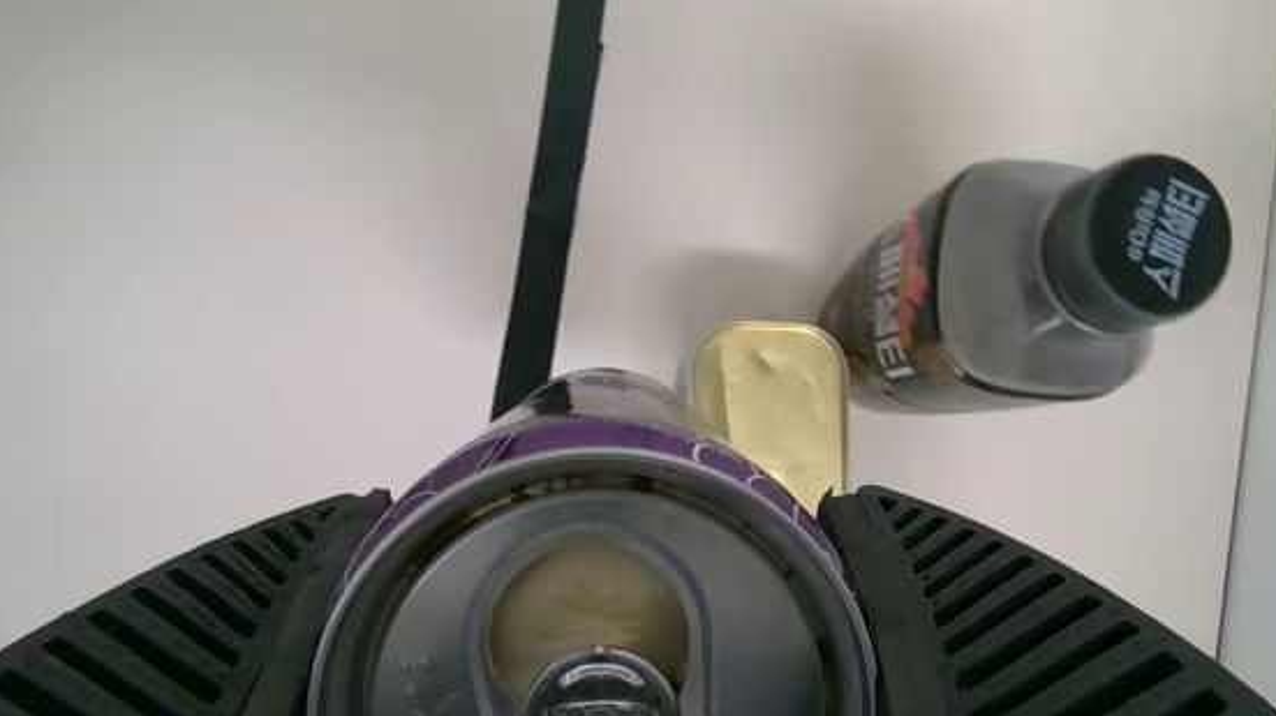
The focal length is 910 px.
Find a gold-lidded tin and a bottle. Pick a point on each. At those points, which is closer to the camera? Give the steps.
Gold-lidded tin: at (766, 379), depth ≈ 31.1 cm
Bottle: at (1018, 292), depth ≈ 23.2 cm
Comparison: 23.2 < 31.1
Answer: bottle
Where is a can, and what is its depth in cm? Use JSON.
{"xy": [592, 707], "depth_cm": 8.2}
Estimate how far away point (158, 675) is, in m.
0.081
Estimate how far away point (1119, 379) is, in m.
0.249
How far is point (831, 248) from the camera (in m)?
0.367
